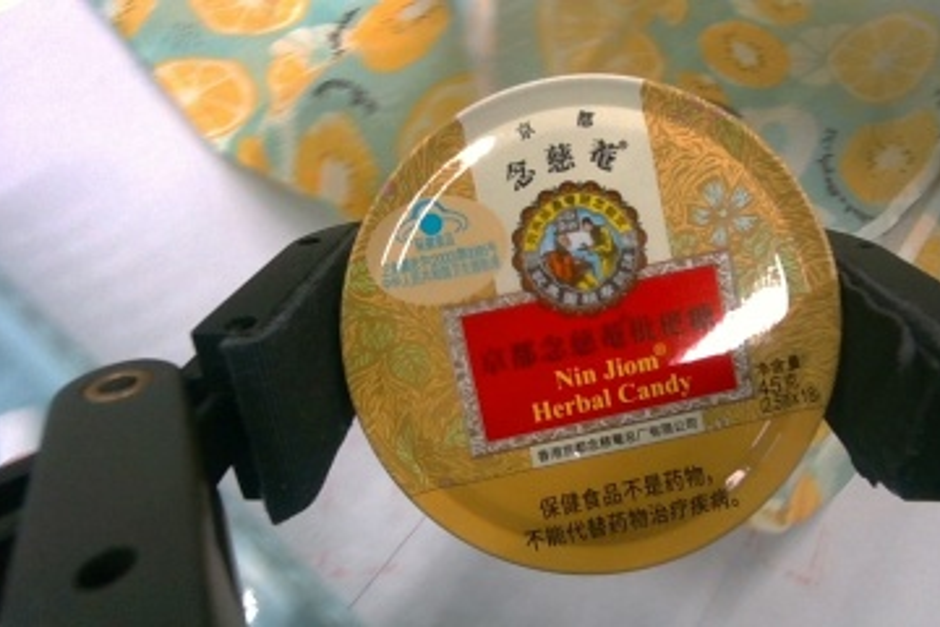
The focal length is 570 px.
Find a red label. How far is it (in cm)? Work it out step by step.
Position in the image: (570, 372)
Edge pixels: (473, 383), (706, 335)
Size in the image = √((706 - 473)² + (383 - 335)²) = 238 px
Actual size ≈ 3.0 cm
Distance = focal length × actual size / size in the image = 570 × 3.0 / 238 = 7.2 cm
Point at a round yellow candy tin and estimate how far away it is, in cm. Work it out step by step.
Position in the image: (591, 312)
Edge pixels: (343, 323), (839, 323)
Size in the image = 839 - 343 = 496 px
Actual size ≈ 6.3 cm
Distance = focal length × actual size / size in the image = 570 × 6.3 / 496 = 7.2 cm
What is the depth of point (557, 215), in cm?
7.0
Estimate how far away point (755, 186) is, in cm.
7.1
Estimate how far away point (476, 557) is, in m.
0.19
